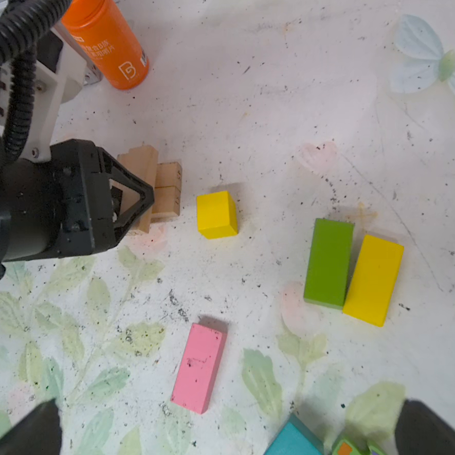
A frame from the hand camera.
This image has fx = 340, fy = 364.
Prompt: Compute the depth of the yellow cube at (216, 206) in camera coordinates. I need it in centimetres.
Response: 29.9 centimetres.

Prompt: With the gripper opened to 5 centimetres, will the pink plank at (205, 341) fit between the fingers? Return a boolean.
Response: True

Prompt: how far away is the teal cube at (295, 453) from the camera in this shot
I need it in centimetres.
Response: 23.3 centimetres.

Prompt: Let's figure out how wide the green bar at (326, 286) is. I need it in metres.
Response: 0.029 metres.

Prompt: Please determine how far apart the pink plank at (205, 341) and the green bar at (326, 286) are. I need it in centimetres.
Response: 10.6 centimetres.

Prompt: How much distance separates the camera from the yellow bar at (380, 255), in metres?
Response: 0.267 metres.

